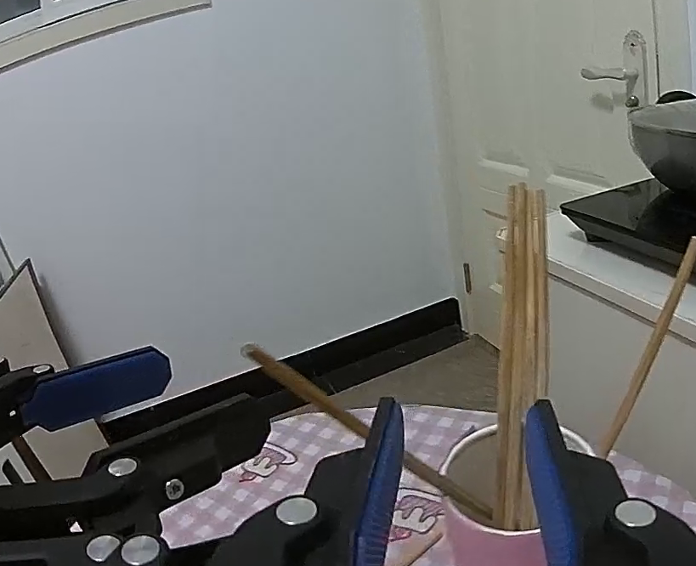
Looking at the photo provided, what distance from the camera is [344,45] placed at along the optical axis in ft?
5.00

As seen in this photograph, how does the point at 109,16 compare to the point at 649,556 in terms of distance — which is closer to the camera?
the point at 649,556

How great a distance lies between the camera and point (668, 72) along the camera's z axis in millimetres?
781

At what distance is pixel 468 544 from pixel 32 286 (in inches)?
57.85

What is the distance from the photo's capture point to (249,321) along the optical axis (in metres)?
1.73

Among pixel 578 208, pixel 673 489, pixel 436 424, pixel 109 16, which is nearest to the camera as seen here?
pixel 673 489

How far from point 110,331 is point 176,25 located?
946 mm

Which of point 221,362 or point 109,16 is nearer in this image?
point 109,16

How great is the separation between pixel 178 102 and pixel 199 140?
0.13m

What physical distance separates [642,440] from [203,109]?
141.6 centimetres

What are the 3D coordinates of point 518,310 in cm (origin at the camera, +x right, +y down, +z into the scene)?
(9.0, 1.5, 26.9)

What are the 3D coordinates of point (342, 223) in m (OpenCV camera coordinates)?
(-0.019, -0.192, 1.718)

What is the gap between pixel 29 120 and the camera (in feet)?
4.28

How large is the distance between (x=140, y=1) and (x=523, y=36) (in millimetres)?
1085

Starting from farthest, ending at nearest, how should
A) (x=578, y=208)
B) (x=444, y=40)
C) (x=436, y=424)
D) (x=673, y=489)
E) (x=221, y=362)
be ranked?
(x=221, y=362)
(x=444, y=40)
(x=578, y=208)
(x=436, y=424)
(x=673, y=489)

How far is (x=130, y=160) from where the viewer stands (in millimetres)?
1445

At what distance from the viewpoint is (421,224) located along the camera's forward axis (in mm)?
1804

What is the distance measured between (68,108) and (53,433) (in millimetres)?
890

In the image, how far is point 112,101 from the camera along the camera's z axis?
1.37 meters

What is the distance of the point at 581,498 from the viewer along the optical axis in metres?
0.08

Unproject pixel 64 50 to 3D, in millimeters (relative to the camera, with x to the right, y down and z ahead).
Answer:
(-870, -657, 1273)

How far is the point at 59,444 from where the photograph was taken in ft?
3.92

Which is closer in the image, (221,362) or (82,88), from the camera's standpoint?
(82,88)
